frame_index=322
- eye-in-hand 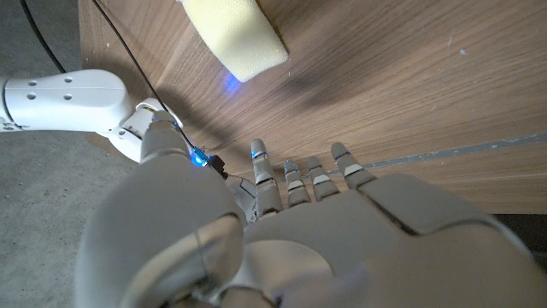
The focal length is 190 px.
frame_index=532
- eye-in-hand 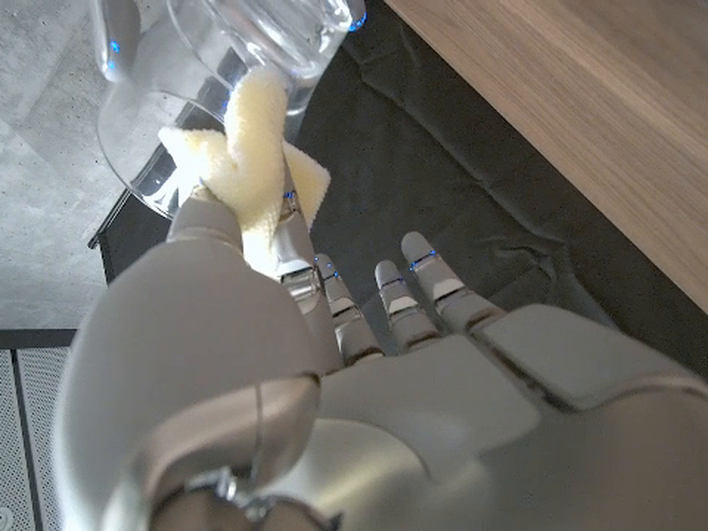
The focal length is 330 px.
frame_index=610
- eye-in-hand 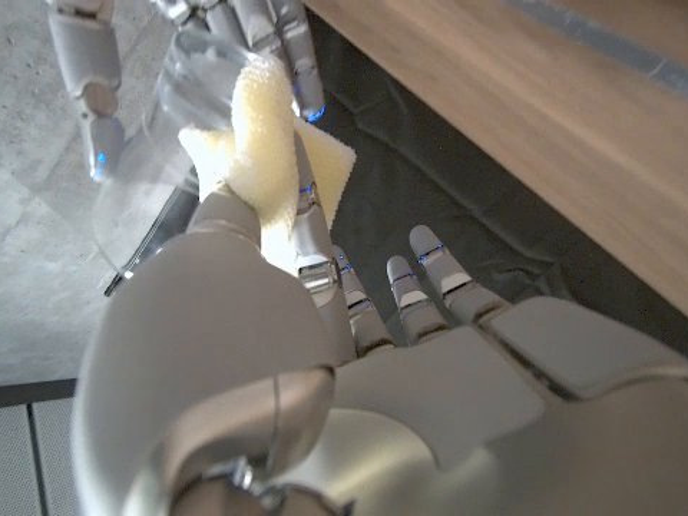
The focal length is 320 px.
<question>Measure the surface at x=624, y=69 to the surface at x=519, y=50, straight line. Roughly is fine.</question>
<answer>Approximately 9 cm</answer>
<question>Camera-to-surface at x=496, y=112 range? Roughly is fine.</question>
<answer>Approximately 38 cm</answer>
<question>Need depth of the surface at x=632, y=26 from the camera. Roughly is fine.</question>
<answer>Approximately 19 cm</answer>
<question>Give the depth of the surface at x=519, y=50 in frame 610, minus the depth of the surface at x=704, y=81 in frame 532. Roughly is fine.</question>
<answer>6 cm</answer>
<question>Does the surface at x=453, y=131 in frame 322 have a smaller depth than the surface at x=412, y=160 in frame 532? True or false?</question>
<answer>True</answer>
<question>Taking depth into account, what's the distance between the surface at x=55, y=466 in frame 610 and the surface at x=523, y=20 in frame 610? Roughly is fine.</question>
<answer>Approximately 155 cm</answer>
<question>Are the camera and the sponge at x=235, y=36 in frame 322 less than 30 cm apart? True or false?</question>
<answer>True</answer>
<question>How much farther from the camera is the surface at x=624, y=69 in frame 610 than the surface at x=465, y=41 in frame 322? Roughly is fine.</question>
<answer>5 cm</answer>
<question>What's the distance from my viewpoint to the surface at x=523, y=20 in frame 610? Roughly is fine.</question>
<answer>Approximately 26 cm</answer>
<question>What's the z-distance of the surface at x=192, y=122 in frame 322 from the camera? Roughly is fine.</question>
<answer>Approximately 41 cm</answer>
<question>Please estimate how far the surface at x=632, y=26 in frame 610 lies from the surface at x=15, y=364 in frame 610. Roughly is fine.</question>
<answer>Approximately 160 cm</answer>
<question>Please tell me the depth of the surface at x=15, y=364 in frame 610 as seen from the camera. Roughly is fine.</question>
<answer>Approximately 103 cm</answer>
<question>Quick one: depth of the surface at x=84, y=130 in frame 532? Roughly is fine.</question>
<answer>Approximately 77 cm</answer>
